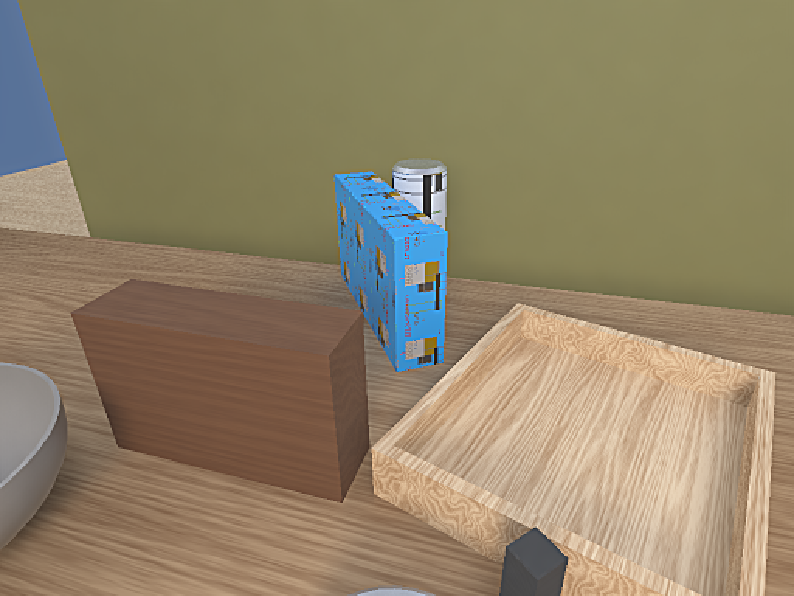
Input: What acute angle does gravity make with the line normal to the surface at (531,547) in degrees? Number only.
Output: 0
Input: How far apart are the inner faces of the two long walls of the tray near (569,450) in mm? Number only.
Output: 169
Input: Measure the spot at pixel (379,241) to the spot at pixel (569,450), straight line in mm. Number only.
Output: 204
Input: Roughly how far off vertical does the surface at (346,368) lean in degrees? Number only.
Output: 0
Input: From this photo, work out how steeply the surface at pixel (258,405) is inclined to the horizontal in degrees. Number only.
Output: 90
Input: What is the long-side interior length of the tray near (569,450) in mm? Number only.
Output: 193
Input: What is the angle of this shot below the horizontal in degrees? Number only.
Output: 27
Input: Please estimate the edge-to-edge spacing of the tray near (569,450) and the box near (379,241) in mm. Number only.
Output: 34
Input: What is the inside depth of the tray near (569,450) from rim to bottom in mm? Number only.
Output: 27
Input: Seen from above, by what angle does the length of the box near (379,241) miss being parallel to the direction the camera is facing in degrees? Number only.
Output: 18
